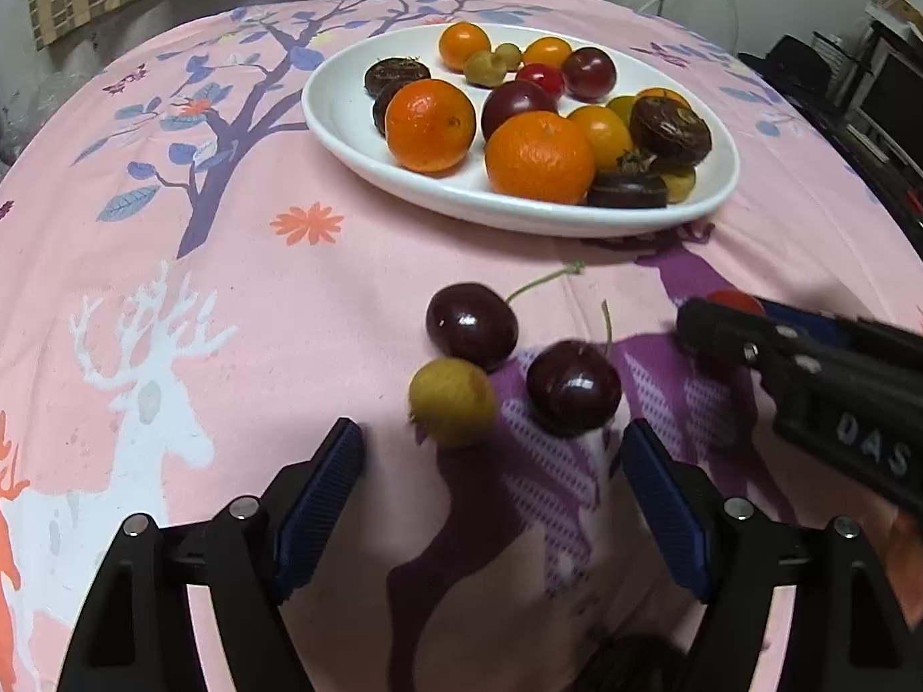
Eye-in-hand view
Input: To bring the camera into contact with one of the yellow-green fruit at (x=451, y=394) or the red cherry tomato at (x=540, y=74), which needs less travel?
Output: The yellow-green fruit
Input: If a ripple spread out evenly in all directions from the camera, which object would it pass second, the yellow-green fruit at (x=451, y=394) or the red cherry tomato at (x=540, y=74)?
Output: The red cherry tomato
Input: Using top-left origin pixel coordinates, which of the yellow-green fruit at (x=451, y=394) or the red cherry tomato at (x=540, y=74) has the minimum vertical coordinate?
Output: The red cherry tomato
